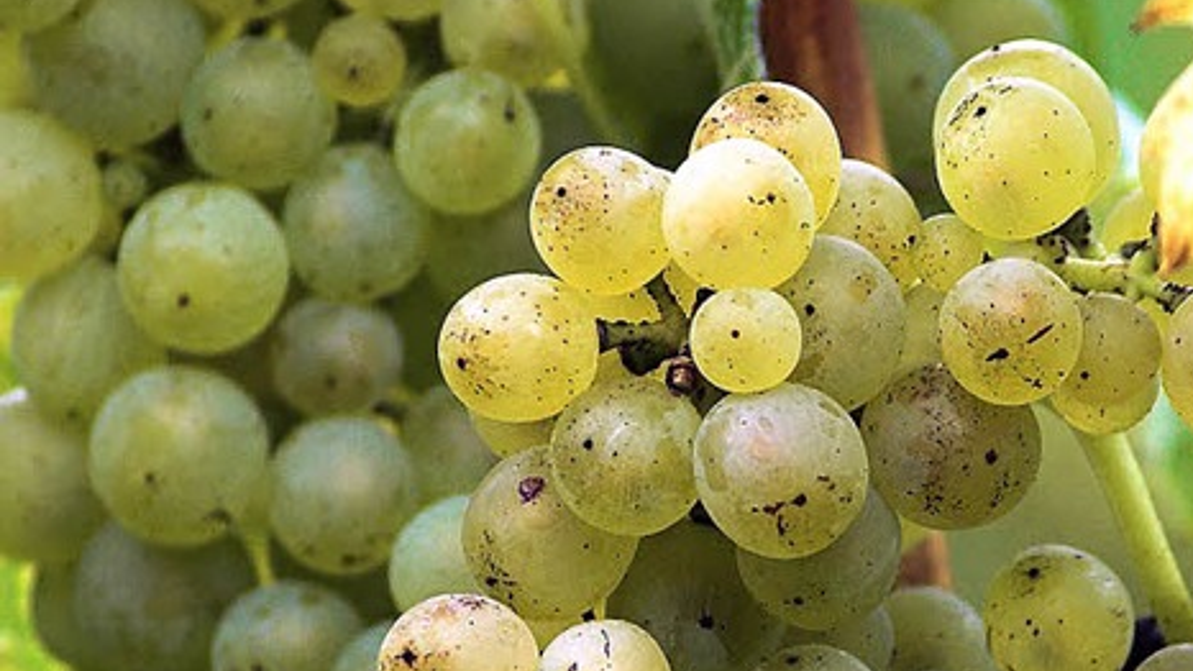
**What distance is the vine stem seen at 1143,533 from the camera at?**
317 mm

**how far between the green grape seen at 119,55 and the vine stem seen at 1143,533**
100 mm

**Can I get the width of the vine stem seen at 1143,533?**
3 mm

